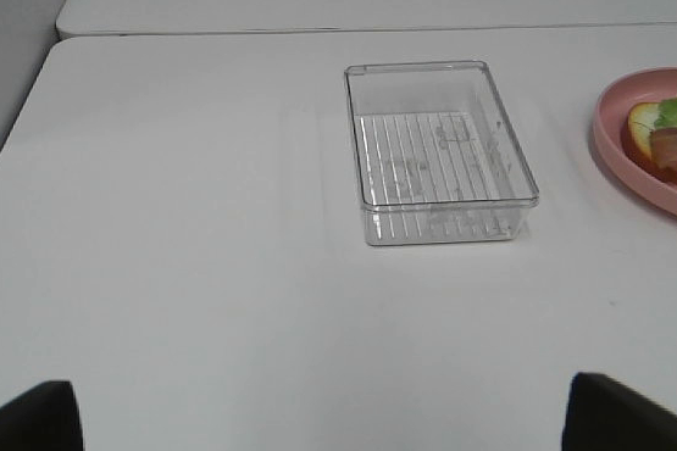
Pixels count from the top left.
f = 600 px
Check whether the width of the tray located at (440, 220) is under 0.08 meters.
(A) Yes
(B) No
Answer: B
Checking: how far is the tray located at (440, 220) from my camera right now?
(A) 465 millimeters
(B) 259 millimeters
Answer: A
